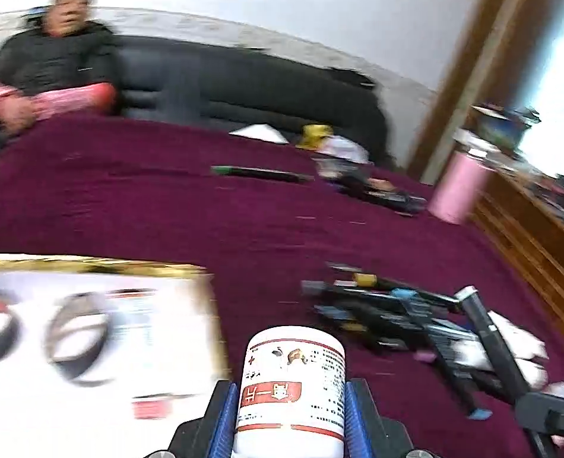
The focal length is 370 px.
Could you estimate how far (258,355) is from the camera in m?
0.109

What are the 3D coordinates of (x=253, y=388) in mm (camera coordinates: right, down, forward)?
(-8, 46, 100)

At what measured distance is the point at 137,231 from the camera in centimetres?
36.4

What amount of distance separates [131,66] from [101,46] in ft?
0.603

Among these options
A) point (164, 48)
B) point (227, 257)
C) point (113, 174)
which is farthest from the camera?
point (164, 48)

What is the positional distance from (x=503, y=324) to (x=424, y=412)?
0.603 ft

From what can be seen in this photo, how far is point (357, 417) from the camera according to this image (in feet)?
0.285

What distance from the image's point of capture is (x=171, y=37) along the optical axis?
1.418 metres

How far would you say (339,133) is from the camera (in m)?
1.588

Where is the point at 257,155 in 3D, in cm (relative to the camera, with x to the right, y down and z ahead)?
(-4.2, -13.0, 63.4)

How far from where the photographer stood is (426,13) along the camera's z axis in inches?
60.83

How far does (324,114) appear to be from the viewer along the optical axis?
1552 mm

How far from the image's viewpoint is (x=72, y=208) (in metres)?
0.364

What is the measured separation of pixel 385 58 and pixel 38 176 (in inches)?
67.54

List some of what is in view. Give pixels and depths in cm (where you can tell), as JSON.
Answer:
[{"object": "maroon tablecloth", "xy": [143, 206], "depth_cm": 40.8}, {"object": "white pill bottle", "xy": [292, 403], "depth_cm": 9.1}, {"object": "person", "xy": [53, 69], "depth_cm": 93.3}, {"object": "white gold-rimmed box", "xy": [8, 431]}]

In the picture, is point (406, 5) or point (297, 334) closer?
point (297, 334)

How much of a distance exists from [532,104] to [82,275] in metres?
1.632

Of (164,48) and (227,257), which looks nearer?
(227,257)
